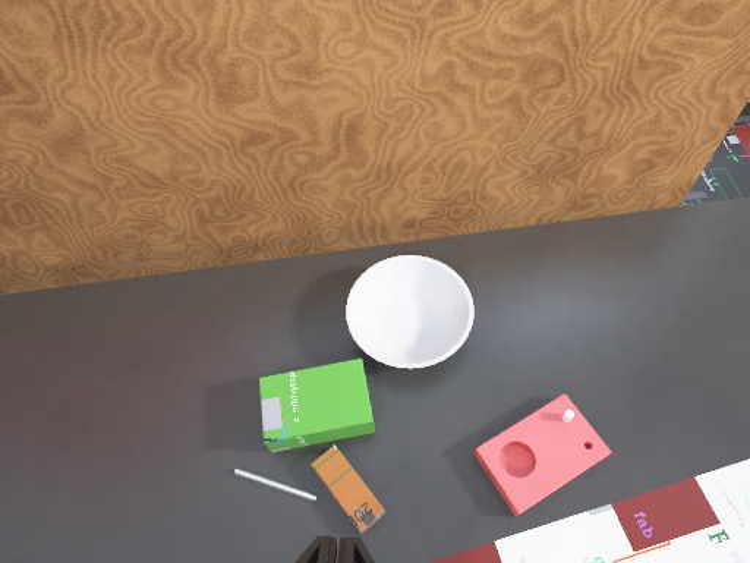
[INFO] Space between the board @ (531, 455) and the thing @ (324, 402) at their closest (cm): 6 cm
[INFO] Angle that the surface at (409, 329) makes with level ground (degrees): 0°
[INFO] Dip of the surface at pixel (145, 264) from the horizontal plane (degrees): 90°
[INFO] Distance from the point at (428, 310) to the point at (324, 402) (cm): 10 cm
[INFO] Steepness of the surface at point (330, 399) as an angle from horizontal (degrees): 0°
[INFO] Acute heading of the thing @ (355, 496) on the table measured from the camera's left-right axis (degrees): 51°
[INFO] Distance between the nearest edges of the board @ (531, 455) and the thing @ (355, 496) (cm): 7 cm
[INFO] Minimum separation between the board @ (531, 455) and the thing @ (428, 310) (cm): 6 cm
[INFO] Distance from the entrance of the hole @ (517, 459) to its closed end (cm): 1 cm
